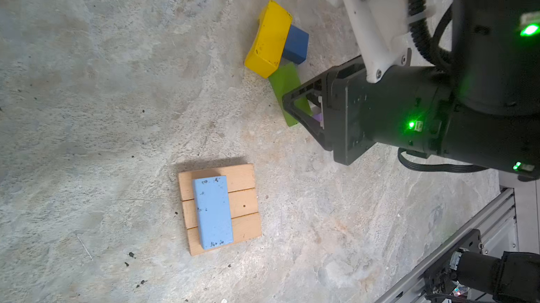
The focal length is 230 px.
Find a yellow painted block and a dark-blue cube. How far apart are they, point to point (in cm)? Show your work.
Yellow painted block: pixel (275, 19), depth ~ 23.7 cm
Dark-blue cube: pixel (294, 54), depth ~ 26.7 cm
Offset in the image plane ~ 2.7 cm
Depth offset = 26.7 - 23.7 = 3.0 cm
Straight-line distance = sqrt(offset in the image plane**2 + depth offset**2) = sqrt(2.7**2 + 3.0**2) = 4.0 cm
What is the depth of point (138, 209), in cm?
21.2
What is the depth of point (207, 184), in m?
0.211
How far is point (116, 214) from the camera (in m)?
0.204
